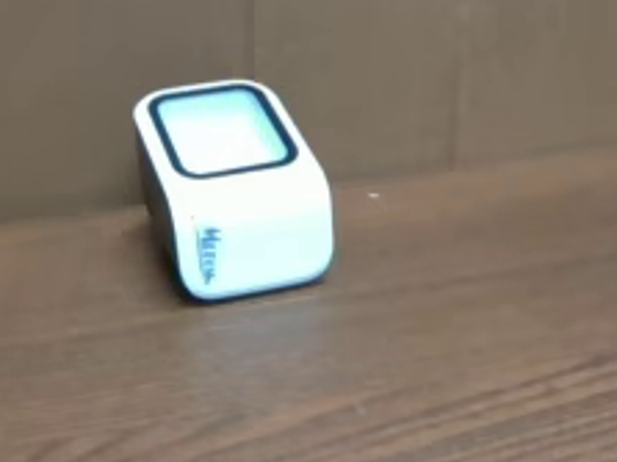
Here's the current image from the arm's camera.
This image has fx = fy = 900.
Say the depth of point (172,344). Reply in plain English. Maybe 457 mm.
Give the depth of point (374,217) relative to the camera. Reply in plain English. Close to 601 mm.
How far are point (172,344) and point (430,297) from each other? Reply in plain English. 144 mm
Which is the closer of the two, point (286,305) or point (397,446)? Reply in plain English. Point (397,446) is in front.
Check whether the distance from the camera to point (576,42) exceeds 2000 mm. No.
